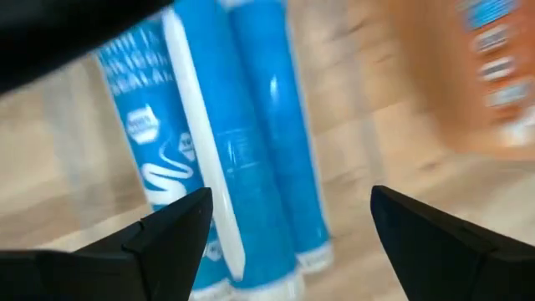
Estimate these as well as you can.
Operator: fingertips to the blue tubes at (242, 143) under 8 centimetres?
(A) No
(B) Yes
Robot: B
